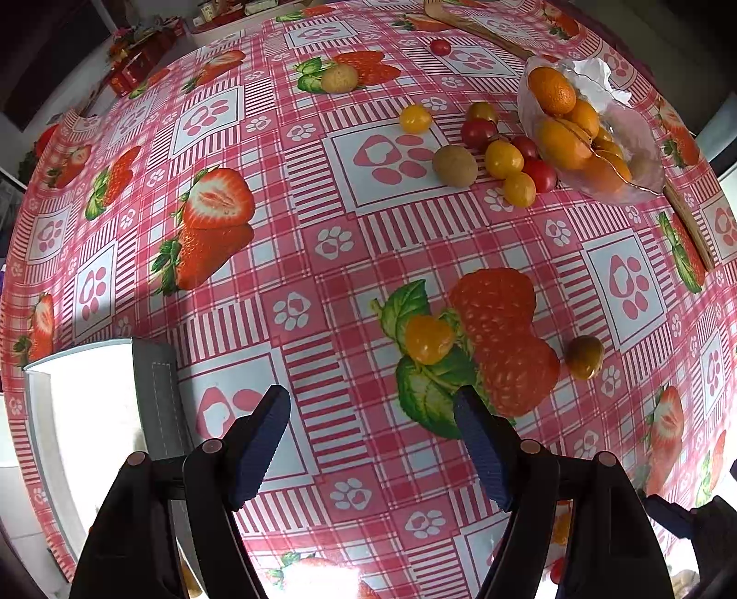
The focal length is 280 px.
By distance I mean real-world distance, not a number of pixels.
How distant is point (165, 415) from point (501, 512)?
0.18 metres

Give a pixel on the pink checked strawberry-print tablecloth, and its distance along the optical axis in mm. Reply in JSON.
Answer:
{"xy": [295, 258], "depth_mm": 141}

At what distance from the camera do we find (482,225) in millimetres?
141

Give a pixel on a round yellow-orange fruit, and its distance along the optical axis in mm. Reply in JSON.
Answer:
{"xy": [428, 340], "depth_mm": 116}

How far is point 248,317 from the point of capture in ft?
0.45

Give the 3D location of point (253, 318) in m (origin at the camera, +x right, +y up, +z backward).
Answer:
(-0.060, -0.002, -0.135)

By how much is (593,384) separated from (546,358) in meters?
0.04

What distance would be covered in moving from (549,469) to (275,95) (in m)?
0.28

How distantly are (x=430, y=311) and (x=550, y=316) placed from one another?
6.7 centimetres

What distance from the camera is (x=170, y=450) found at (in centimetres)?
10.5

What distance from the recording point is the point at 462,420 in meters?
0.10

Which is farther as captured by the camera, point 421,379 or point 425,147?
point 425,147

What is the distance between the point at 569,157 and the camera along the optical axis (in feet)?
0.36

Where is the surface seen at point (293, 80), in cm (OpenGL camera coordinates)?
(-6.8, 20.2, -17.7)

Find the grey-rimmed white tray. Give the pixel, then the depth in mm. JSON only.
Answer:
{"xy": [154, 396], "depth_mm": 106}

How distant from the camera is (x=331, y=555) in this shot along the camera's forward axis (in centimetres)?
10.8

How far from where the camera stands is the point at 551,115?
130 millimetres

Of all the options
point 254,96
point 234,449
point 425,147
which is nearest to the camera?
point 234,449

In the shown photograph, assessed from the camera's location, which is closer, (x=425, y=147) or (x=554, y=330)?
(x=554, y=330)

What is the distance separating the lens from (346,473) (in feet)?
0.39
